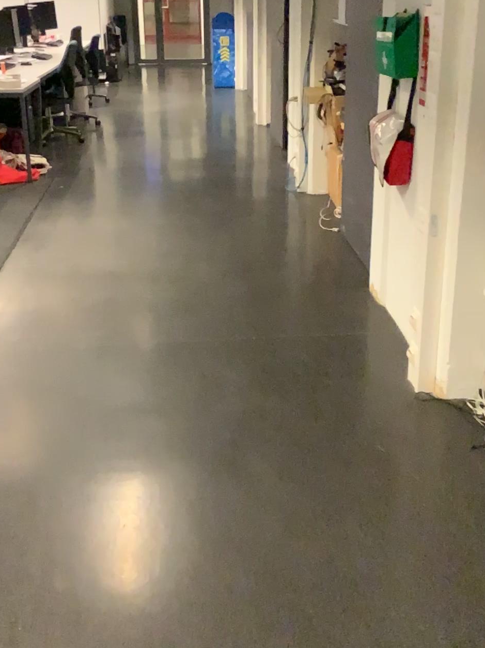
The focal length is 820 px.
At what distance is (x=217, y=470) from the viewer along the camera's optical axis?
2.71m

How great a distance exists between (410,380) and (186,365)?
914mm

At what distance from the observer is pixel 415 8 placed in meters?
3.31

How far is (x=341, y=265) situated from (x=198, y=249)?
853mm

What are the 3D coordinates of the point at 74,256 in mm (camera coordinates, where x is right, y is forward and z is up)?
(-964, 4715, 384)

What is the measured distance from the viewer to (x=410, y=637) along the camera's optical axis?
2.04 meters

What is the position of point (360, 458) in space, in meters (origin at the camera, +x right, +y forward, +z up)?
(0.39, 2.77, -0.45)

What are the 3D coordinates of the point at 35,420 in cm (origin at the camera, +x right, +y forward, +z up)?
(-75, 302, -34)

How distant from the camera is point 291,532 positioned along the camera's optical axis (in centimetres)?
241

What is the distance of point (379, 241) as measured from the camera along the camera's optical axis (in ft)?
13.0

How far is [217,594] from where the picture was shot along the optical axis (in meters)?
2.18

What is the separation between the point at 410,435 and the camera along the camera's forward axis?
2905mm

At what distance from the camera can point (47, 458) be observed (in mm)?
2782

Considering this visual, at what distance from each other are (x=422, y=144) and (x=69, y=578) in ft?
6.23

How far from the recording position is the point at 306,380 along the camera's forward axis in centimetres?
329

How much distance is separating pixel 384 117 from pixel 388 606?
2170 millimetres
